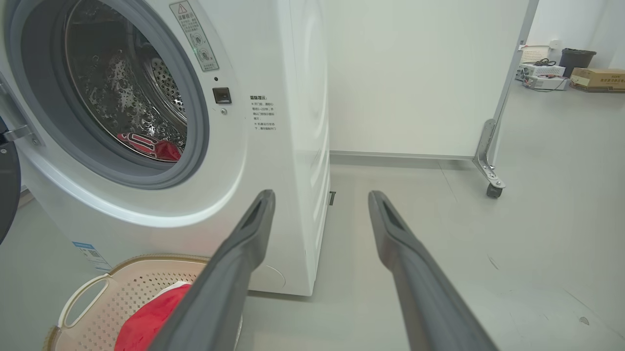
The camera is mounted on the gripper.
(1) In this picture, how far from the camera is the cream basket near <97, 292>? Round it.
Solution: Estimated at 18 in.
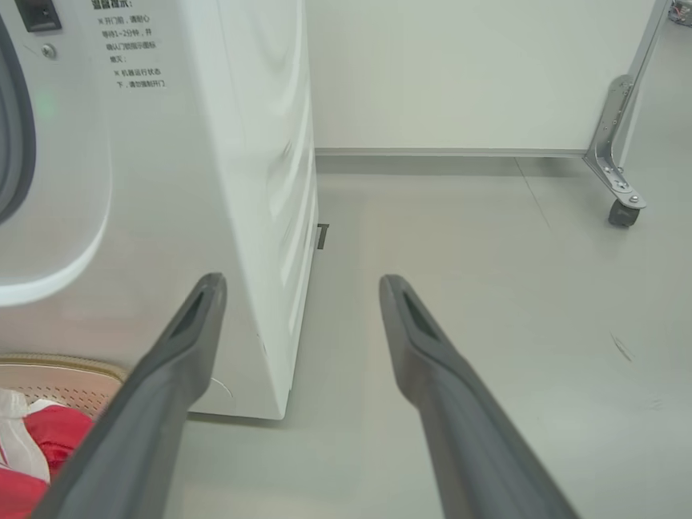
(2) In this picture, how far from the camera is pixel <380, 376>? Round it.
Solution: Estimated at 22 in.
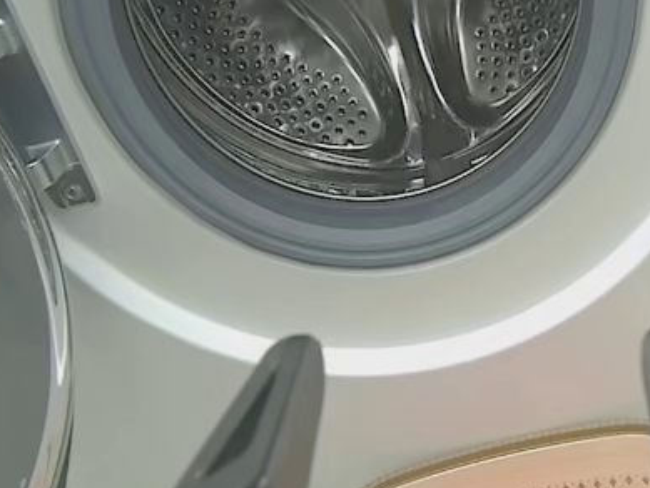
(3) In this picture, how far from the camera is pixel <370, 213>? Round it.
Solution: Estimated at 22 in.
